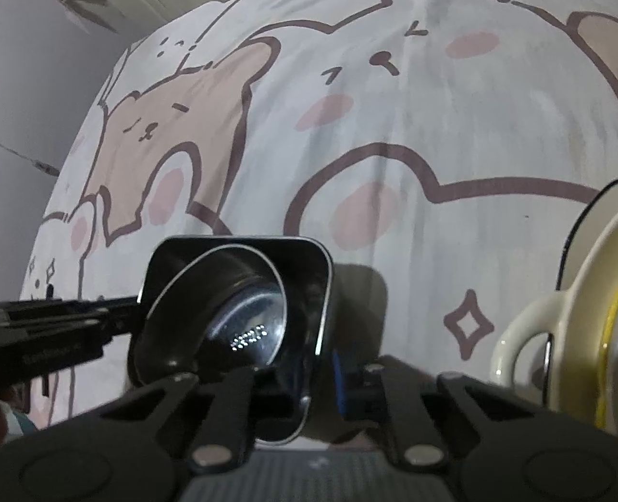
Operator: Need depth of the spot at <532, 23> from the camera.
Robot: Its depth is about 21.6 cm.
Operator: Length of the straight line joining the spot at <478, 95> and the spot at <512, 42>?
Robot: The distance is about 7.4 cm.
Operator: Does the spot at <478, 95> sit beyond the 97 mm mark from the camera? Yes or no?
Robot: yes
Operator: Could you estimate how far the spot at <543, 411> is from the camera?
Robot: About 6.0 cm.
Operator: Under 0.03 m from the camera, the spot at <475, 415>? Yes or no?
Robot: no
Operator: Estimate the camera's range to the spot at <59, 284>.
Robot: I'd say 38.5 cm.
